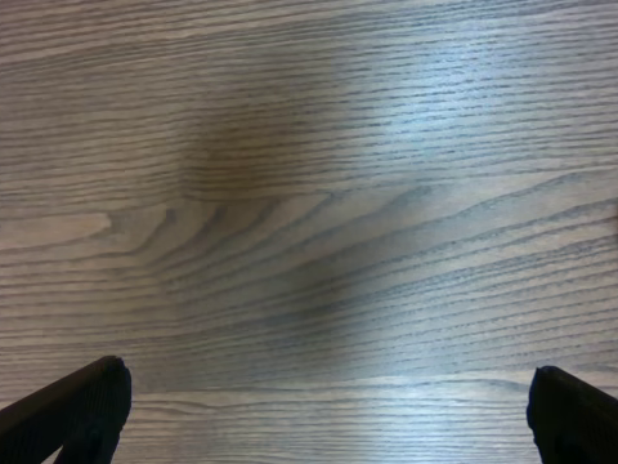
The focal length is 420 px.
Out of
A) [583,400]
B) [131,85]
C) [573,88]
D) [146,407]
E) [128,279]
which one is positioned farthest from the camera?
[146,407]

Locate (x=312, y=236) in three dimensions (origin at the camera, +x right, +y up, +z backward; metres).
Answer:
(0.002, -0.003, -0.243)

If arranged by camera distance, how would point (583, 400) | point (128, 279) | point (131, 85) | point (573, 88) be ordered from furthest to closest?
point (128, 279) > point (131, 85) > point (573, 88) > point (583, 400)

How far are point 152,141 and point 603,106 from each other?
244 mm

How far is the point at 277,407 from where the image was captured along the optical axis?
0.899 feet

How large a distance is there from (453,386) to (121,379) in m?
0.219

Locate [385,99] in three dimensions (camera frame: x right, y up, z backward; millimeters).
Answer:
(41, 70, -220)

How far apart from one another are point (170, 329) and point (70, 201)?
0.316 ft

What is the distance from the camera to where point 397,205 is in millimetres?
233

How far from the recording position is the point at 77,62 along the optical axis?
23.2 cm

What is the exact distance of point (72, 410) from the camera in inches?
3.06

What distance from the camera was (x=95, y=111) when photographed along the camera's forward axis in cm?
23.8

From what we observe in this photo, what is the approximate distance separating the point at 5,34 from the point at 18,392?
224 mm

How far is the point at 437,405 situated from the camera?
26.2cm

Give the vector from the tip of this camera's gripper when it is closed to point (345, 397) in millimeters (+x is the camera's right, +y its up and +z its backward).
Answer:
(19, -72, -172)

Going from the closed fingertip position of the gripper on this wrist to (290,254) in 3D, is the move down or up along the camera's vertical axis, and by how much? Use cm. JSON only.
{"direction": "up", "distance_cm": 2.1}

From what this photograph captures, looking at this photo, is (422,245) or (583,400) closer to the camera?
(583,400)

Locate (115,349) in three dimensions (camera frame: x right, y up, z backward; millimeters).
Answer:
(-124, -76, -275)

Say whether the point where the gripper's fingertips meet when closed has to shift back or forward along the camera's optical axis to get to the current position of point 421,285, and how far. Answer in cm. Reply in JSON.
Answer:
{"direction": "forward", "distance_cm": 14.8}

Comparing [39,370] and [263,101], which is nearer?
[263,101]

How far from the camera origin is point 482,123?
0.714ft

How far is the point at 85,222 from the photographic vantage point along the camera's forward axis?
255 mm

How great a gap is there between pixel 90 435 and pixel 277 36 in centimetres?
19.6

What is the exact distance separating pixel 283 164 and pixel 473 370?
17.1 cm

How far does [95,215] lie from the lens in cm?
25.3

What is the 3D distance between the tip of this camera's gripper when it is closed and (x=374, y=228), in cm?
15.1

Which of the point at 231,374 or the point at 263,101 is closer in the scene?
the point at 263,101
